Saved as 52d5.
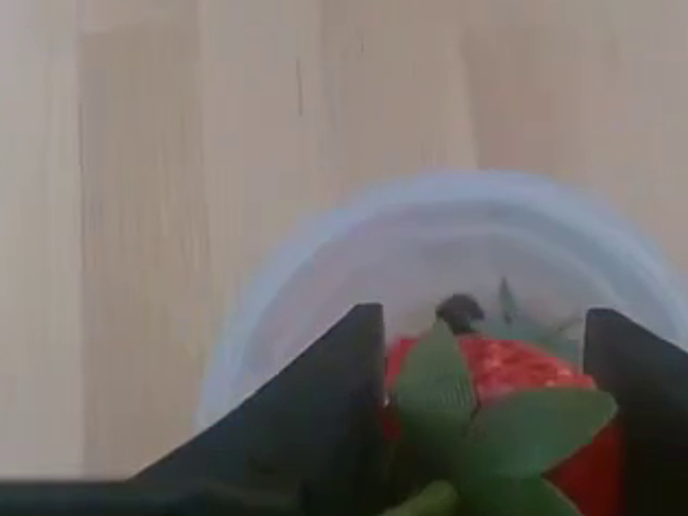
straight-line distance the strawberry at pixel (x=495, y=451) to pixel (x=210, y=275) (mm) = 173
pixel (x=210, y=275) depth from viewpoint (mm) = 242
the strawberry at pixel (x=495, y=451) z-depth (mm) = 80
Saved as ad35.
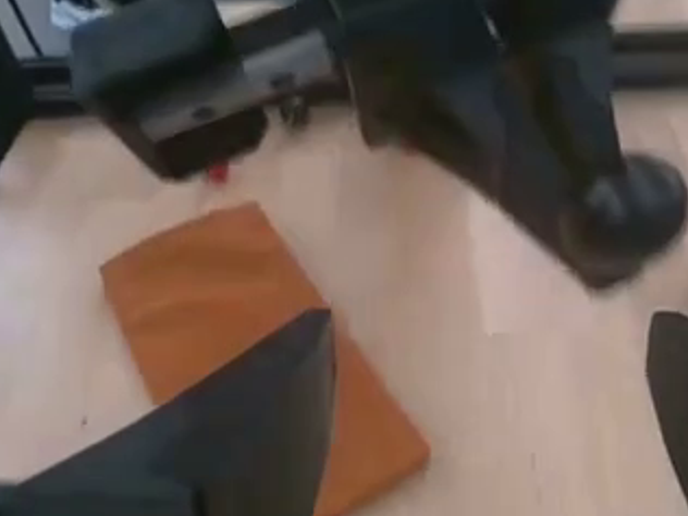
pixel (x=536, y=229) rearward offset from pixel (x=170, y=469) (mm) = 103
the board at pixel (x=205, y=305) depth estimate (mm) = 458
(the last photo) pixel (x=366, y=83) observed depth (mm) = 171
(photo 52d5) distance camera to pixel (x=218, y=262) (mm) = 242
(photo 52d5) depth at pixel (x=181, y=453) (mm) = 66
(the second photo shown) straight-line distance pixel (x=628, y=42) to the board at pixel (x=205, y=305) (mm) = 431
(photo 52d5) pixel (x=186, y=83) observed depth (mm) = 257
